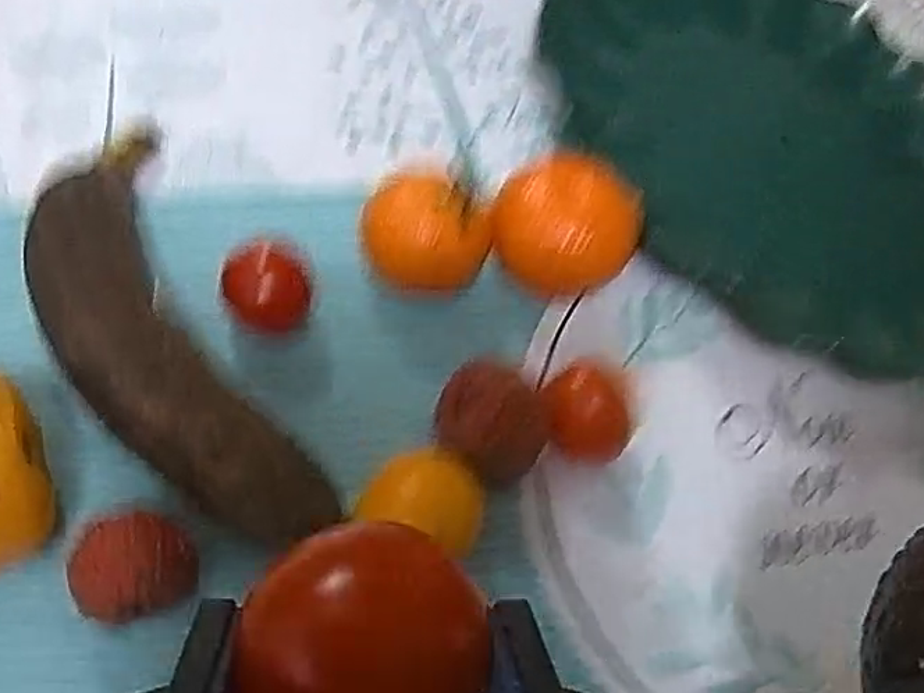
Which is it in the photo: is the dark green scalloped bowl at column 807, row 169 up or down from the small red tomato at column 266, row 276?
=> Up.
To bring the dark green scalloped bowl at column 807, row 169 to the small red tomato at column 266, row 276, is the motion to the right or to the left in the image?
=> Left.
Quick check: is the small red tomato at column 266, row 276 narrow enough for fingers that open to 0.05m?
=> Yes.
